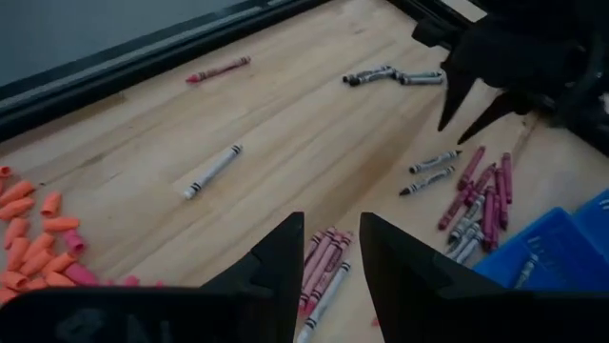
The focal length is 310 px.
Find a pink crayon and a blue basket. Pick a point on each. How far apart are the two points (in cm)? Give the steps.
Pink crayon: pixel (341, 252), depth ~ 30.2 cm
Blue basket: pixel (567, 239), depth ~ 32.5 cm
Difference across the image ~ 24.4 cm
Depth difference = 32.5 - 30.2 = 2.3 cm
Straight-line distance = sqrt(difference across the image**2 + depth difference**2) = sqrt(24.4**2 + 2.3**2) = 24.5 cm
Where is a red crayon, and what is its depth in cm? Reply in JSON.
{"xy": [468, 171], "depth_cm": 39.6}
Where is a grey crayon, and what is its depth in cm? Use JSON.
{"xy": [449, 155], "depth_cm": 40.4}
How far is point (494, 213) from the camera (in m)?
0.37
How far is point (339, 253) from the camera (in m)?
0.30
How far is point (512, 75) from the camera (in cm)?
24.0
